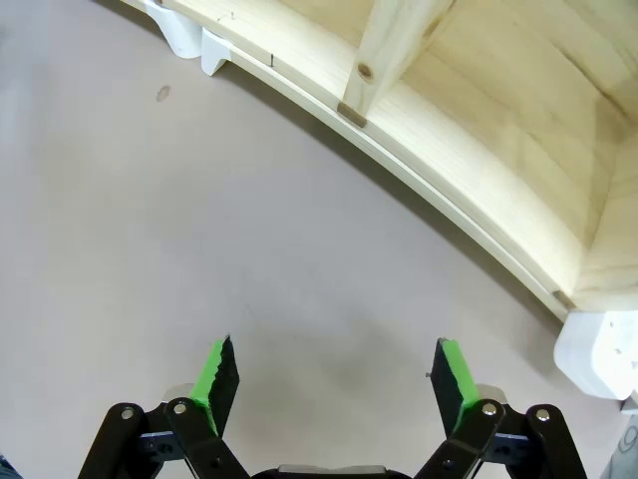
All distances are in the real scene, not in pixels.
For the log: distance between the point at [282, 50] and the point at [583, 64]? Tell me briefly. About 9.9 in.
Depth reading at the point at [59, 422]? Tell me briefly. Around 8.3 in.
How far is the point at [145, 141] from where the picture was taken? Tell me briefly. 10.1 in from the camera.
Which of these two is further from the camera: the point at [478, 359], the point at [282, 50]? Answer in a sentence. I think the point at [478, 359].
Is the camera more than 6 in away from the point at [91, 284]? Yes.
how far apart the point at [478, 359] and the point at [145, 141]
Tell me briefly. Just about 12.5 in.
